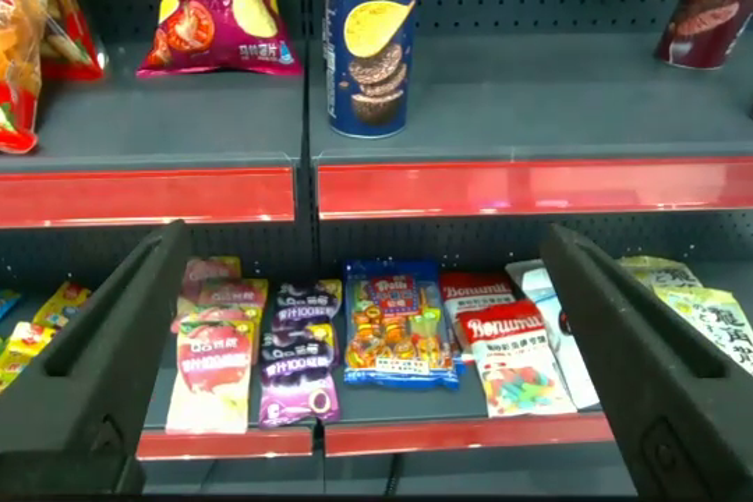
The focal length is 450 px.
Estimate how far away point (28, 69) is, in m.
0.386
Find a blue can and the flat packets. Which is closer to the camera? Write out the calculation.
Blue can: at (367, 70), depth ≈ 32.8 cm
Flat packets: at (398, 328), depth ≈ 68.9 cm
Depths: 32.8 < 68.9
Answer: blue can
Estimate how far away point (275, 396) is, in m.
0.628
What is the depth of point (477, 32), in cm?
56.4
